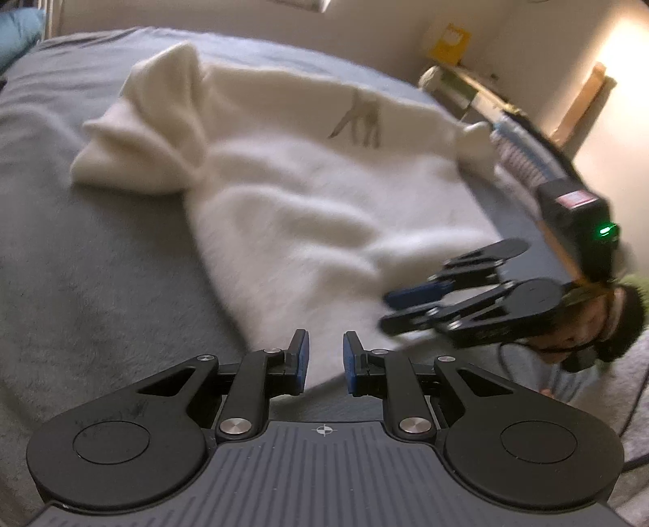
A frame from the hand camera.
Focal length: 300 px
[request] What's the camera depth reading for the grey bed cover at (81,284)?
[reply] I'd say 16.8 centimeters.
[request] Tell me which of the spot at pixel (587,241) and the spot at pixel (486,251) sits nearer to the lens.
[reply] Going with the spot at pixel (587,241).
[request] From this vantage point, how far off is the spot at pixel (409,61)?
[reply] Depth: 153.8 centimeters.
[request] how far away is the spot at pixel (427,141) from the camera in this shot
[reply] Around 47.1 centimeters.
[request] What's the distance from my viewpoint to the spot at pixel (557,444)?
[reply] It's roughly 4.4 centimeters from the lens.
